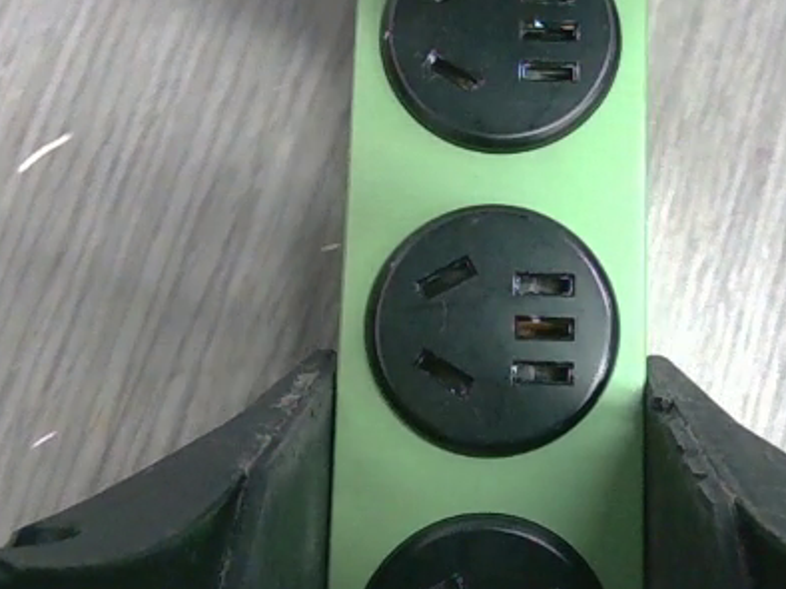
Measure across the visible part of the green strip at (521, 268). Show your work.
True size ≈ 4.3 cm
Opposite edges: (346, 267), (643, 270)
Size in pixels = √((643 - 346)² + (270 - 267)²) = 297 px
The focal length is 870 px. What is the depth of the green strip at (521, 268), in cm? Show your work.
Distance = focal length · true size / size in pixels = 870 · 4.3 / 297 = 12.6 cm
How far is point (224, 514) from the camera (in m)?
0.08
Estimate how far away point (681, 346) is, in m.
0.17
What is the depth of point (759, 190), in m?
0.17
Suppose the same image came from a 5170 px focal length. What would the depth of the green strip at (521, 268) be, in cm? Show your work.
Distance = focal length · true size / size in pixels = 5170 · 4.3 / 297 = 74.9 cm
